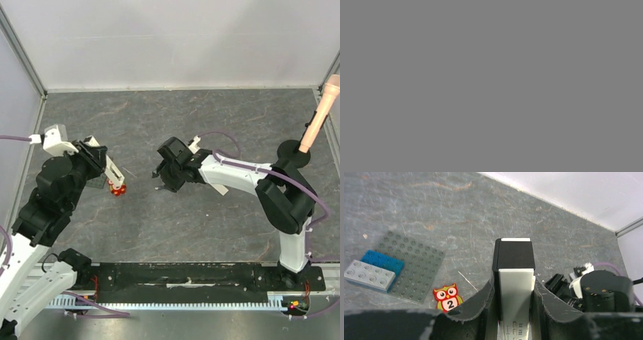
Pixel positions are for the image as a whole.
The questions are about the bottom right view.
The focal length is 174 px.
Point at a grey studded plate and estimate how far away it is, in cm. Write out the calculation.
Pixel: (412, 266)
Edge pixels: (390, 293), (415, 239)
Apparent size = √((415 − 390)² + (293 − 239)²) = 60 px
Real size ≈ 12.7 cm
Distance = focal length × real size / apparent size = 174 × 12.7 / 60 = 36.8 cm
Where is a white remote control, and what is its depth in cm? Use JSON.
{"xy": [515, 293], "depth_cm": 10.2}
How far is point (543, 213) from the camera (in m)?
0.685
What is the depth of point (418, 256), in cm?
38.5
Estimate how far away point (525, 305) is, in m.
0.110
